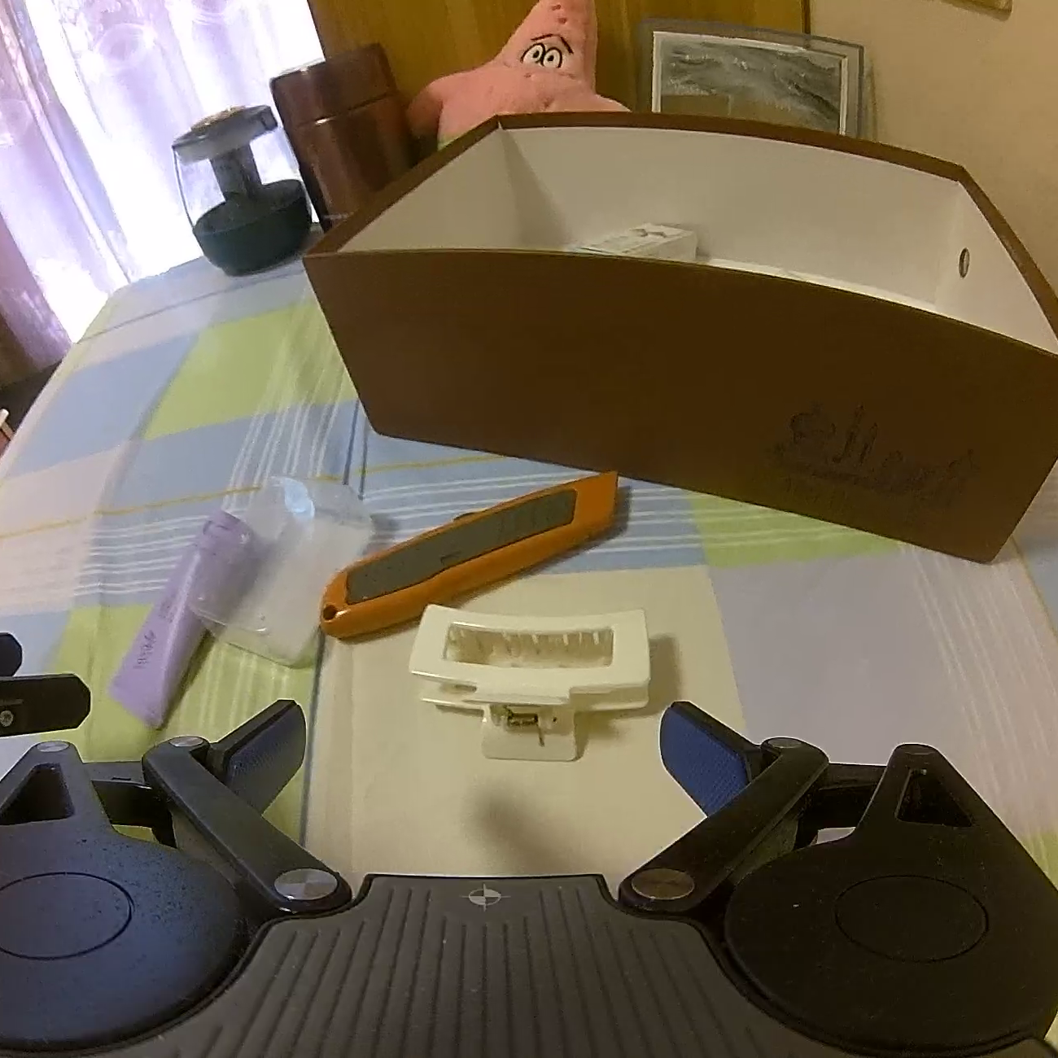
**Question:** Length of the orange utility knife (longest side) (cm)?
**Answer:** 14.2

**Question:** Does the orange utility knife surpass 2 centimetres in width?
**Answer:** yes

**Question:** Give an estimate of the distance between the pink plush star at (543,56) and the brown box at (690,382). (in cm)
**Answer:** 41.5

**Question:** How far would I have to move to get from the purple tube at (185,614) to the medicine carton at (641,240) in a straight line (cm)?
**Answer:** 33.8

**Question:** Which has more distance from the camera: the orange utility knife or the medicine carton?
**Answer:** medicine carton

